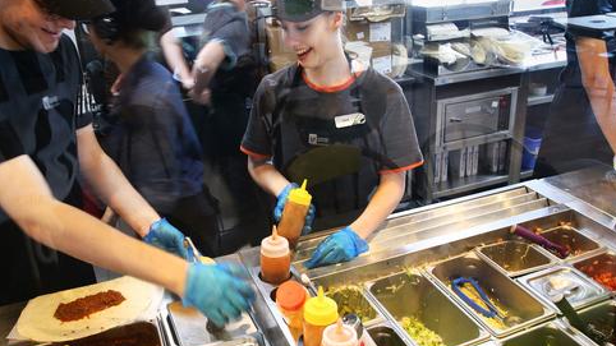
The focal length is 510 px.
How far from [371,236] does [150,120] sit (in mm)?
905

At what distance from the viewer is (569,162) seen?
222 centimetres

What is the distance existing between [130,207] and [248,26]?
162cm

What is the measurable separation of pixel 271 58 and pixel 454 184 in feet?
5.70

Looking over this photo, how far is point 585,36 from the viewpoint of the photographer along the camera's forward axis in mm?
2664

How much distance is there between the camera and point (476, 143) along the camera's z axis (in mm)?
3634

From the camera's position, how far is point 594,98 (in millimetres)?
2357

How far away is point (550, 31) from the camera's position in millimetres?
3920

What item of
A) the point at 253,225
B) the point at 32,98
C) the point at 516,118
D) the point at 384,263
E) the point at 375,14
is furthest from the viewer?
the point at 516,118

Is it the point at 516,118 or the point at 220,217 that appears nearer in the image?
the point at 220,217

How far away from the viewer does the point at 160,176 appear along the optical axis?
6.17ft

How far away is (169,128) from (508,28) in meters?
2.68

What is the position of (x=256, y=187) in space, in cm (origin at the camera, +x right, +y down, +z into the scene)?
(-21, 6, 209)

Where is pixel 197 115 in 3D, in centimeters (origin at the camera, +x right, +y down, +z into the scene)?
(-55, -29, 258)

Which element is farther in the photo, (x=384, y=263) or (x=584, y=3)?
(x=584, y=3)

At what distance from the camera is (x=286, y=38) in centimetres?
180

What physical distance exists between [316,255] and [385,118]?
0.60 metres

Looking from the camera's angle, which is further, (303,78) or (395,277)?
(303,78)

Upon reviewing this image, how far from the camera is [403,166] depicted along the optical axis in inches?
68.6

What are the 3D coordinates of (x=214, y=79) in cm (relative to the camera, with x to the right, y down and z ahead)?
(-51, -51, 280)

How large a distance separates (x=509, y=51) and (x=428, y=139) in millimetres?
796

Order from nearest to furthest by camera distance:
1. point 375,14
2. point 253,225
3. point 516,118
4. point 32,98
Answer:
point 32,98 → point 253,225 → point 375,14 → point 516,118

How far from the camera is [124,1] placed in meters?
1.74
